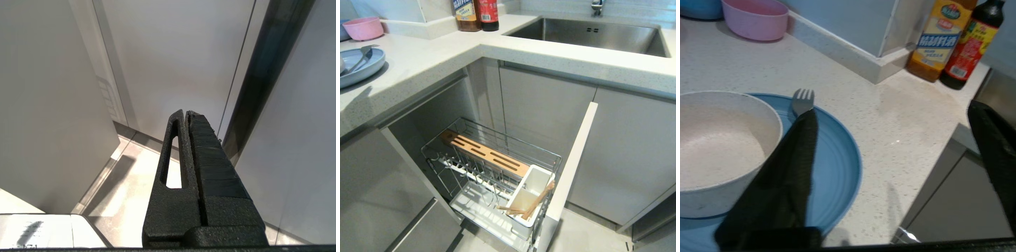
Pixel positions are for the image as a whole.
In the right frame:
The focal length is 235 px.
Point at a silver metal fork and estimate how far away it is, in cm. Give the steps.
Location: (803, 101)
Edge pixels: (791, 102), (813, 103)
Apparent size = sqrt((813 - 791)^2 + (103 - 102)^2) = 22 px
Actual size ≈ 2.8 cm
Depth = focal length * actual size / apparent size = 235 * 2.8 / 22 = 29.9 cm
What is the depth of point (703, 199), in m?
0.16
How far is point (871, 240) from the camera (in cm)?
21.7
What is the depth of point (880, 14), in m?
0.39
